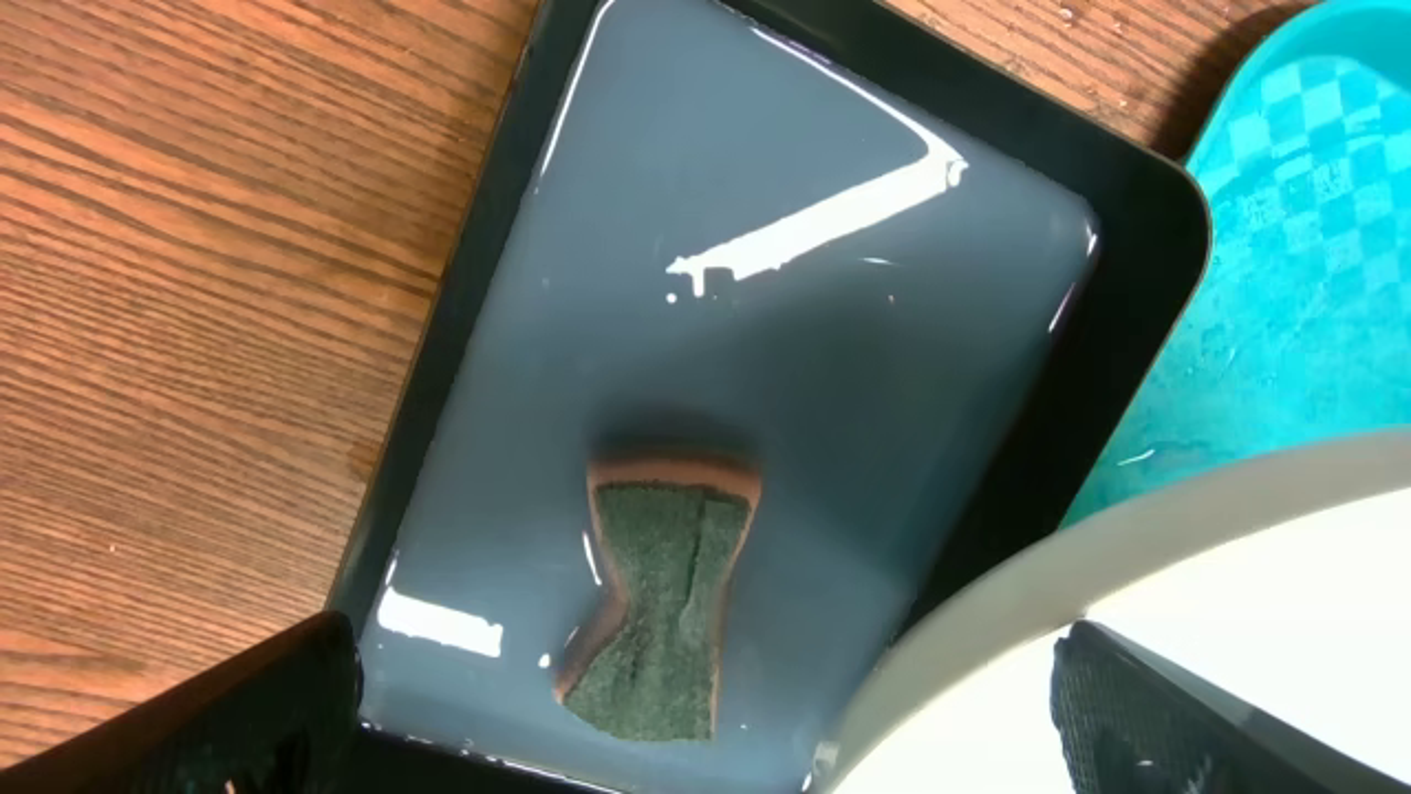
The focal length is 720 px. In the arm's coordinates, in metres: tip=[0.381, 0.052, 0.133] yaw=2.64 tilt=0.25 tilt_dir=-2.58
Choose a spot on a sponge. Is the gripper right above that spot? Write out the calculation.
Sponge: at (673, 506)
Going straight down, the gripper lands at: (653, 404)
Gap right in the image ≈ 0.005 m
Gap up in the image ≈ -0.025 m
Image right, in the arm's axes = (cos(yaw), sin(yaw)) = (cos(2.64), sin(2.64)) = (-0.877, 0.481)
Image up, in the arm's axes = (-sin(yaw), cos(yaw)) = (-0.481, -0.877)
Move = gap right * image right + gap up * image up = 0.005 * (-0.877, 0.481) + (-0.025) * (-0.481, -0.877) = (0.008, 0.024) m
Goal = tip + move = (0.381, 0.052) + (0.008, 0.024) = (0.389, 0.076) m
Length of the move = sqrt(0.008^2 + 0.024^2) = 0.025 m
Lined up (within 0.02 m)? 0.025 >= 0.02, so no
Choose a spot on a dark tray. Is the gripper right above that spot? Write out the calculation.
Dark tray: at (1138, 190)
Going straight down, the gripper lands at: (653, 404)
Gap right in the image ≈ 0.137 m
Gap up in the image ≈ 0.066 m
Image right, in the arm's axes = (cos(yaw), sin(yaw)) = (cos(2.64), sin(2.64)) = (-0.877, 0.481)
Image up, in the arm's axes = (-sin(yaw), cos(yaw)) = (-0.481, -0.877)
Move = gap right * image right + gap up * image up = 0.137 * (-0.877, 0.481) + 0.066 * (-0.481, -0.877) = (-0.152, 0.008) m
Goal = tip + move = (0.381, 0.052) + (-0.152, 0.008) = (0.229, 0.060) m
Length of the move = sqrt((-0.152)^2 + 0.008^2) = 0.152 m
Lined up (within 0.02 m)? 0.152 >= 0.02, so no
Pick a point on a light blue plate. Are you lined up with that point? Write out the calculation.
Light blue plate: at (1282, 373)
Going straight down, the gripper lands at: (653, 404)
Gap right in the image ≈ 0.222 m
Gap up in the image ≈ 0.007 m
Image right, in the arm's axes = (cos(yaw), sin(yaw)) = (cos(2.64), sin(2.64)) = (-0.877, 0.481)
Image up, in the arm's axes = (-sin(yaw), cos(yaw)) = (-0.481, -0.877)
Move = gap right * image right + gap up * image up = 0.222 * (-0.877, 0.481) + 0.007 * (-0.481, -0.877) = (-0.198, 0.101) m
Goal = tip + move = (0.381, 0.052) + (-0.198, 0.101) = (0.183, 0.153) m
Length of the move = sqrt((-0.198)^2 + 0.101^2) = 0.222 m
Lined up (within 0.02 m)? 0.222 >= 0.02, so no
